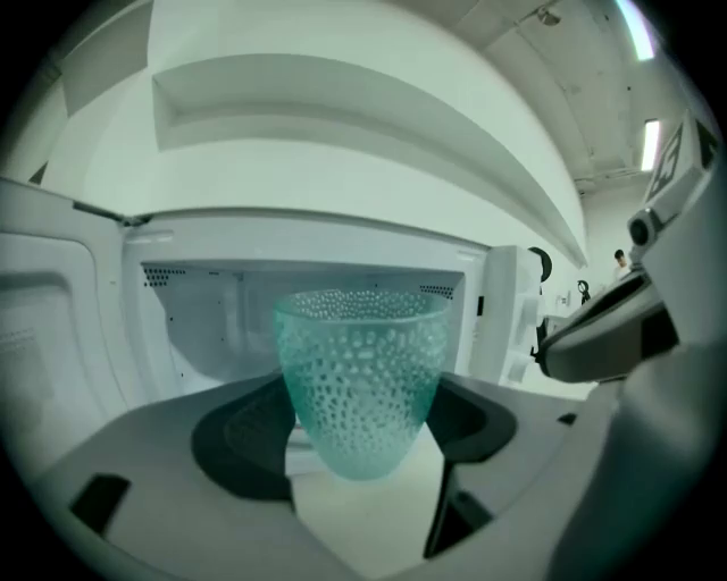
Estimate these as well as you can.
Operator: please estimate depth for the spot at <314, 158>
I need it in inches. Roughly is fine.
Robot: 14 in
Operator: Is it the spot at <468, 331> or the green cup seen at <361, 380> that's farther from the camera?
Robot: the spot at <468, 331>
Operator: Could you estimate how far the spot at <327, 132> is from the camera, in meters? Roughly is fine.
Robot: 0.36 m
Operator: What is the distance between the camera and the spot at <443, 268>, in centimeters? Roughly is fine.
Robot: 15 cm
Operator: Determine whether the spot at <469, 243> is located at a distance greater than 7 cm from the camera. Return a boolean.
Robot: true
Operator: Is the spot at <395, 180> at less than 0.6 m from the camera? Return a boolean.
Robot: true
